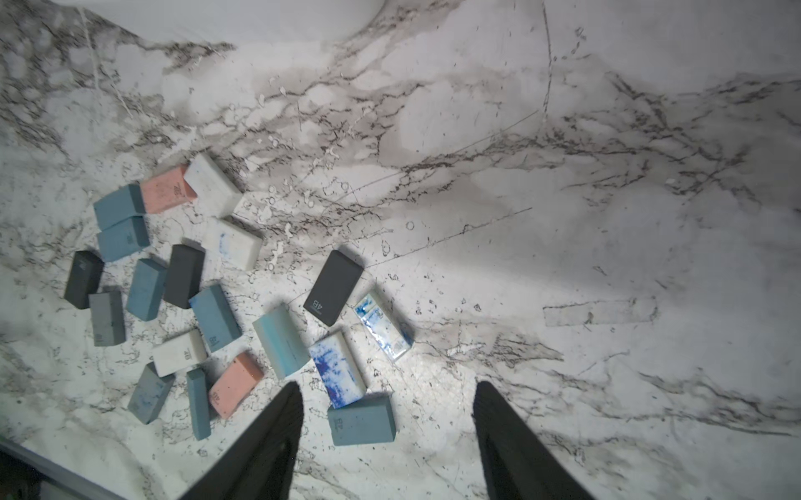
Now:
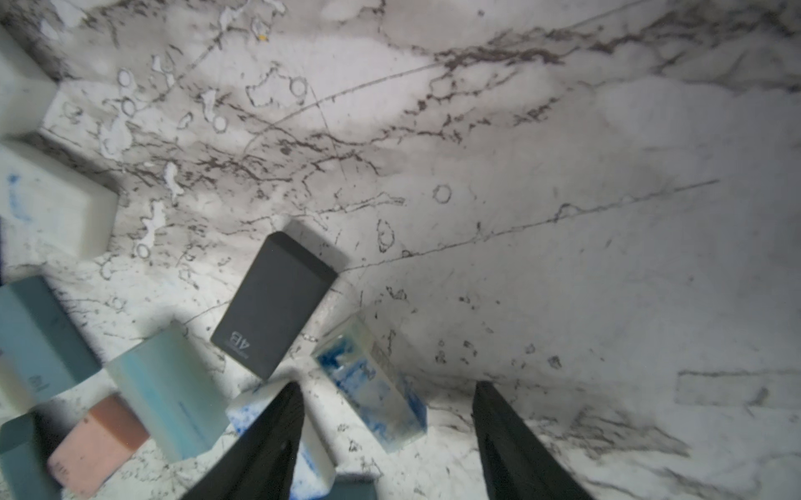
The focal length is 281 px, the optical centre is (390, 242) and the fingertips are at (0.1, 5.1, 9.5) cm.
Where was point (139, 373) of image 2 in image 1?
[268, 326]
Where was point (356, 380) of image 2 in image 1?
[374, 319]
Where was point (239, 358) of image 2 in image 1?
[317, 315]
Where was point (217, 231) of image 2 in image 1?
[307, 253]
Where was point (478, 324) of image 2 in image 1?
[435, 290]
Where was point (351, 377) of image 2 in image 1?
[371, 318]
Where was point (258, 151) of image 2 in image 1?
[327, 214]
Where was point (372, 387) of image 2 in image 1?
[382, 322]
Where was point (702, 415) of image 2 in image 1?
[562, 332]
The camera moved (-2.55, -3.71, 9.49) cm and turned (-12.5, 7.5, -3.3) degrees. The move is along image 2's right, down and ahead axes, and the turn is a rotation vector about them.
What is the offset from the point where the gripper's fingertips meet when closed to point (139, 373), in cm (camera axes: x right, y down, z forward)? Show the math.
In image 1: (268, 326)
Lens distortion: small
Without the rotation = (268, 326) rotated by (12.5, -7.5, 3.3) degrees = (224, 257)
Parallax in y = 257 - 373 = -116 px
Pixels from centre = 257 - 242 = 15 px
Depth = (focal length · move down - pixels from centre · move ahead) / parallax = (281 · (-3.71) - 15 · 9.49) / (-116) = (-1042.51 - 142.35) / (-116) = -1184.86 / (-116) = 10.2 cm
Right of the camera ≈ -9.1 cm
Down from the camera ≈ 4.5 cm
From the fingertips = (right, down, depth) - fingertips = (-9.1, 4.5, 10.2) - (0.1, 5.1, 9.5) = (-9.2, -0.6, 0.7) cm
Would the fingertips close on that exact spot? no
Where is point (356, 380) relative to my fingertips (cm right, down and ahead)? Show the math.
In image 1: (374, 319)
Lens distortion: small
Without the rotation = (374, 319) rotated by (12.5, -7.5, 3.3) degrees = (335, 254)
Parallax in y = 254 - 380 = -126 px
Pixels from centre = 254 - 242 = 12 px
Depth = (focal length · move down - pixels from centre · move ahead) / parallax = (281 · (-3.71) - 12 · 9.49) / (-126) = (-1042.51 - 113.88) / (-126) = -1156.39 / (-126) = 9.2 cm
Right of the camera ≈ -1.1 cm
Down from the camera ≈ 4.2 cm
From the fingertips = (right, down, depth) - fingertips = (-1.1, 4.2, 9.2) - (0.1, 5.1, 9.5) = (-1.2, -0.9, -0.3) cm
Would the fingertips close on that exact spot? yes
